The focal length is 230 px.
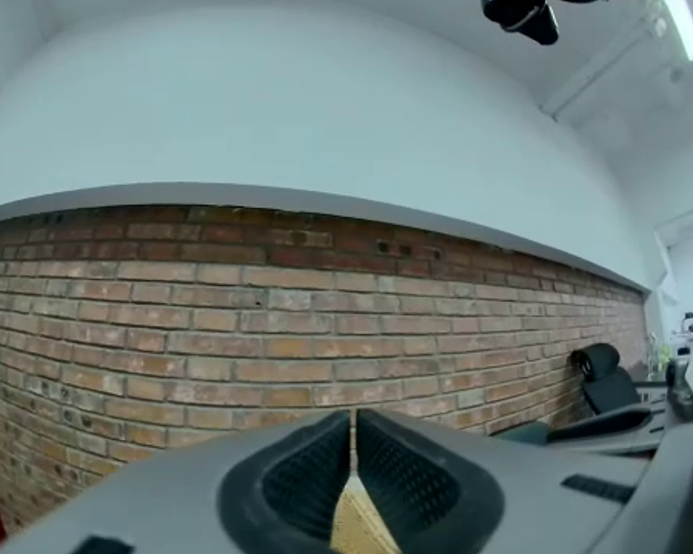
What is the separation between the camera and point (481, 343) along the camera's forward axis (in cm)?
65.6

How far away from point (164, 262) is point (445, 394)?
83.6cm

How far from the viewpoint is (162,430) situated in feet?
1.266

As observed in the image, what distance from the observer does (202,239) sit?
0.547 m

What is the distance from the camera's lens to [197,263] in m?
0.527

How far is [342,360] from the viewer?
54.2cm

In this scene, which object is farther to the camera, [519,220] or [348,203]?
[519,220]

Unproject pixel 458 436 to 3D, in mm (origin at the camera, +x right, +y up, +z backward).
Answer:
(43, -60, -71)

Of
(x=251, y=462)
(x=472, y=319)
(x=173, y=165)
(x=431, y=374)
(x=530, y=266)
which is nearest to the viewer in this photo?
(x=251, y=462)

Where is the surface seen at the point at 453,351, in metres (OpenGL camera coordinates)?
(0.316, -0.217, -0.623)

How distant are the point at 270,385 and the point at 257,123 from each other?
2.107 ft

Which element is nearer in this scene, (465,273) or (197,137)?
(197,137)

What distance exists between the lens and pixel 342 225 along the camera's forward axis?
0.655 meters

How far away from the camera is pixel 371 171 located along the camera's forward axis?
0.559 meters

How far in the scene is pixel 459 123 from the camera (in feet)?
2.488

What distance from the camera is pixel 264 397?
1.548 feet

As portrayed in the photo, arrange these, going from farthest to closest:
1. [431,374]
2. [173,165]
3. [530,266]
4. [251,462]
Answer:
1. [530,266]
2. [431,374]
3. [173,165]
4. [251,462]

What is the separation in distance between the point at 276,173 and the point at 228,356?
429 millimetres

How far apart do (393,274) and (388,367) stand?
0.837ft

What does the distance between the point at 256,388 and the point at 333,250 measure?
0.398 m

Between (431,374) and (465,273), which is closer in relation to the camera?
(431,374)

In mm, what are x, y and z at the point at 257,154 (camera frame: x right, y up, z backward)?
(-203, 286, -494)

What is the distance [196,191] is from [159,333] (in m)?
0.342
